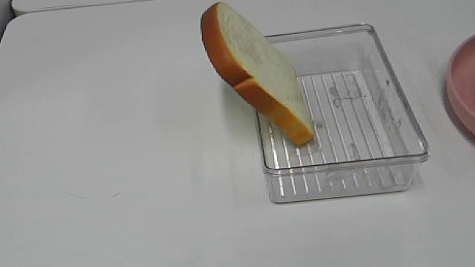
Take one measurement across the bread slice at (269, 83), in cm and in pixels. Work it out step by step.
Real span ≈ 14.5 cm
Edge pixels: (202, 16), (313, 127)
Span in the image = √((313 - 202)² + (127 - 16)²) = 157 px
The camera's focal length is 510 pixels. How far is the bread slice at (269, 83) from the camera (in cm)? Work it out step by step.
Distance from the camera = focal length × real span / span in the image = 510 × 14.5 / 157 = 47.1 cm
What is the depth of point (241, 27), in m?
0.464
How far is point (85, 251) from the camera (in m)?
0.436
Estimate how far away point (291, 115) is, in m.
0.458
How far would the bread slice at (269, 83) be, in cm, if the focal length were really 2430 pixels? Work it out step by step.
Distance from the camera = focal length × real span / span in the image = 2430 × 14.5 / 157 = 224.4 cm
